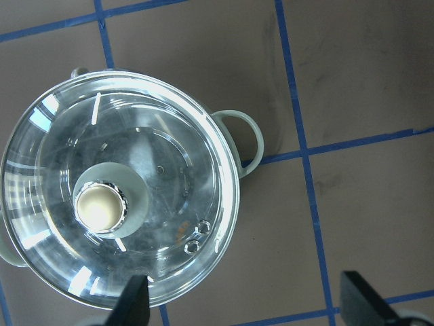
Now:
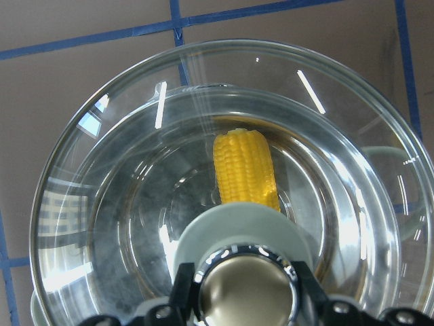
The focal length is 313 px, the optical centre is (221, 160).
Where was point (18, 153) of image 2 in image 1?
out of view
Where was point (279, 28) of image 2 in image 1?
[182, 16]
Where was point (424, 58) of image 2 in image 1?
[297, 35]
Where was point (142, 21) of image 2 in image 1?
[72, 14]
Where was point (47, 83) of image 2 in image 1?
[0, 69]
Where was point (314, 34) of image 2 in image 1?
[210, 19]
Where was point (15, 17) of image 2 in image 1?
out of view
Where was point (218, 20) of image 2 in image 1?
[133, 11]
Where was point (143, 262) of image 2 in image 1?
hidden
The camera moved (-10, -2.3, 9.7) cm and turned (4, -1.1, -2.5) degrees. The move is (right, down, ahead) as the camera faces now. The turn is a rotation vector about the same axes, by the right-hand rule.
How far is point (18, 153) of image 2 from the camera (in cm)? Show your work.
Same point in image 1: out of view, so can't triangulate
Estimated depth ≈ 35.9 cm
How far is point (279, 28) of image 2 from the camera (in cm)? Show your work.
Same point in image 1: (182, 16)
Lens distortion: small
Without the rotation = (182, 16) rotated by (-4, 1.1, 2.5) degrees = (195, 41)
Shift in x = 195 - 279 = -84 px
Pixels from centre = 195 - 221 = -26 px
Depth = (focal length * move right - pixels from centre * move ahead) / shift = (313 * (-10) - (-26) * 9.7) / (-84) = (-3130 - (-252.2)) / (-84) = -2877.8 / (-84) = 34.3 cm
